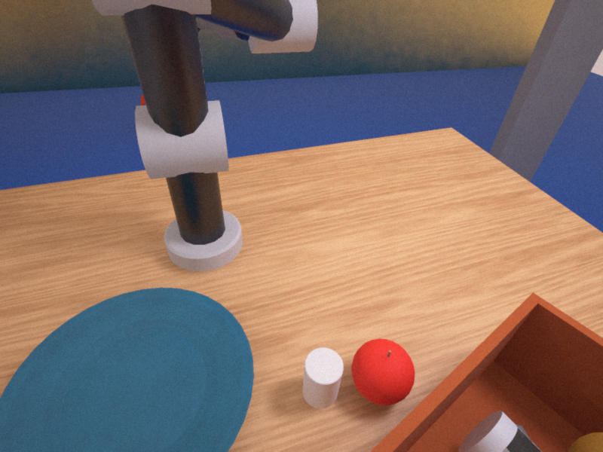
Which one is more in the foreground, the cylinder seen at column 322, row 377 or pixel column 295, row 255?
the cylinder seen at column 322, row 377
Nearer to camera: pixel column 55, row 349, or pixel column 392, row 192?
pixel column 55, row 349
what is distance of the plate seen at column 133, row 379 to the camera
~406 mm
